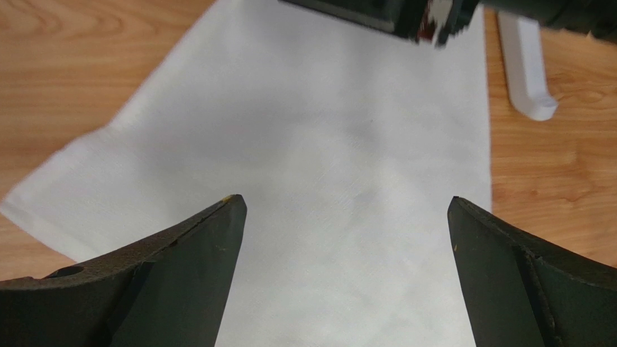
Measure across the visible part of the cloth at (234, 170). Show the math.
True size ~ 32.1 cm
Endpoints: (54, 154), (490, 193)
Apparent size = sqrt((490 - 54)**2 + (193 - 154)**2) = 438 px
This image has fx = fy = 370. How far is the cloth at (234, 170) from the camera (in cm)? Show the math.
Depth = focal length * true size / apparent size = 370 * 32.1 / 438 = 27.1 cm
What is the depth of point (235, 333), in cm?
23.6
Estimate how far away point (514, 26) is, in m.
0.324
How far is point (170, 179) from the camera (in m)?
0.220
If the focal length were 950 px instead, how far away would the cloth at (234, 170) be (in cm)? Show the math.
Depth = focal length * true size / apparent size = 950 * 32.1 / 438 = 69.6 cm
